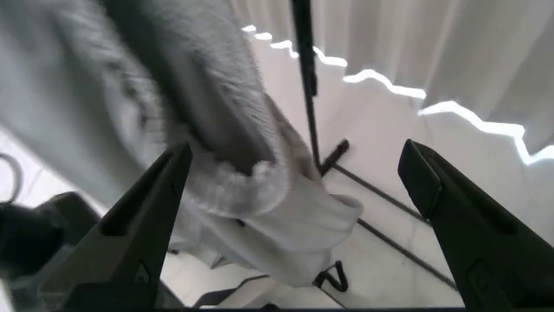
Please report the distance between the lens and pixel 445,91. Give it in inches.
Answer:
46.5 in.
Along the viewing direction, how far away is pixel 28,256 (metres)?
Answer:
0.354 m.
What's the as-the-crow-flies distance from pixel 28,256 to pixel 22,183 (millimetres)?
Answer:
1411 mm.
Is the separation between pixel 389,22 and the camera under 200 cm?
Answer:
Yes.
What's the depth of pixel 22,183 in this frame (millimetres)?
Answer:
1392 mm.
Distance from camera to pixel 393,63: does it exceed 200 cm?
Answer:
No.
